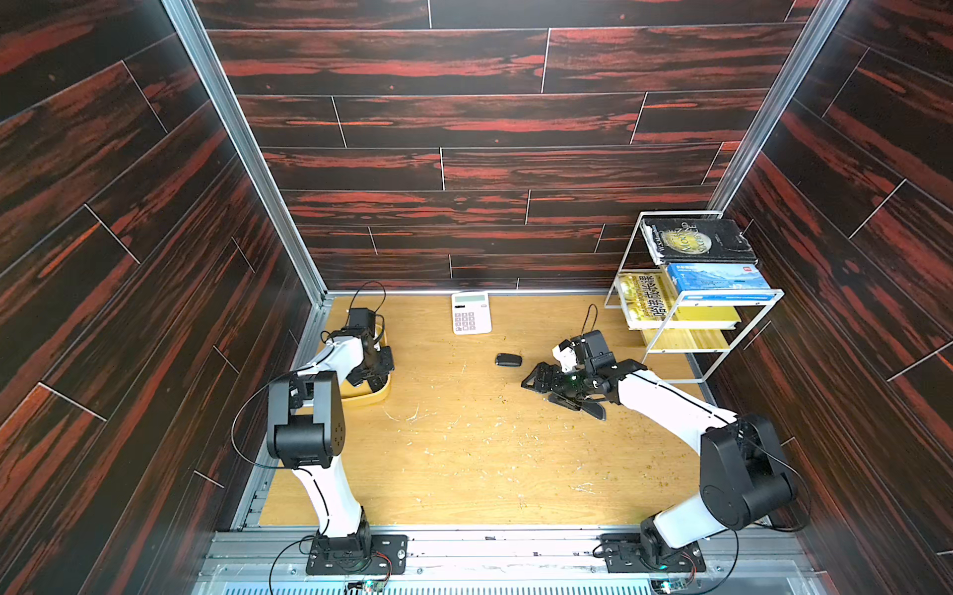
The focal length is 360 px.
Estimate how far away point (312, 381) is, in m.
0.551
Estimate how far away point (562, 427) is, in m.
0.932
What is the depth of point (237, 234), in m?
0.850
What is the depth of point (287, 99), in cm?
79.6
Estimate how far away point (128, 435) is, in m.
0.579
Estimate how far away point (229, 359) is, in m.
0.826
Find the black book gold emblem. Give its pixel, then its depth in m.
(669, 241), 0.852 m
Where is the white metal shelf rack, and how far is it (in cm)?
(695, 290), 76.0 cm
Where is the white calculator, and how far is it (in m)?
(470, 310), 1.161 m
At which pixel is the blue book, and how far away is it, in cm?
(685, 277), 77.9 cm
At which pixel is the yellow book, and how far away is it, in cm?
(730, 315), 91.8 cm
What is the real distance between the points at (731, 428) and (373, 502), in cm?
71.8
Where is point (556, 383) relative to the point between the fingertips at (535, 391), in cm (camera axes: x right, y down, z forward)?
3.0, -3.6, -9.6
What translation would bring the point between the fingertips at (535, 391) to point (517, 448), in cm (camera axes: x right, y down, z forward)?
-4.2, 14.2, 1.0
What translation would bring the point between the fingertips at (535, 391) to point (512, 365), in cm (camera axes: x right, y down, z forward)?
-4.0, -4.8, 16.3
